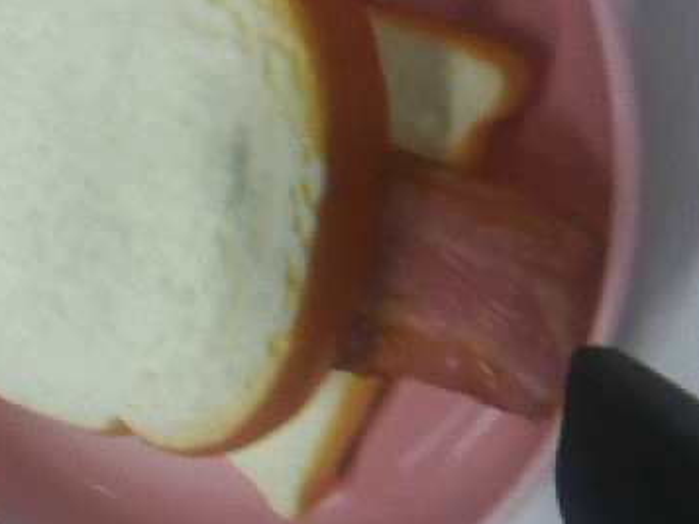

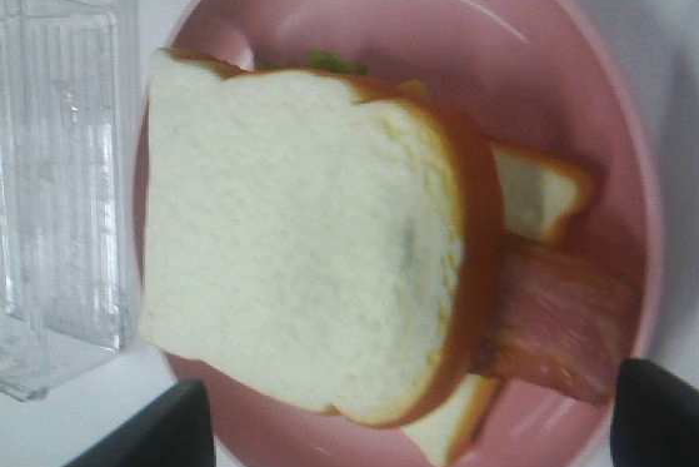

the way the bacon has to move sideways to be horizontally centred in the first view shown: left.
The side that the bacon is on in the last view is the right.
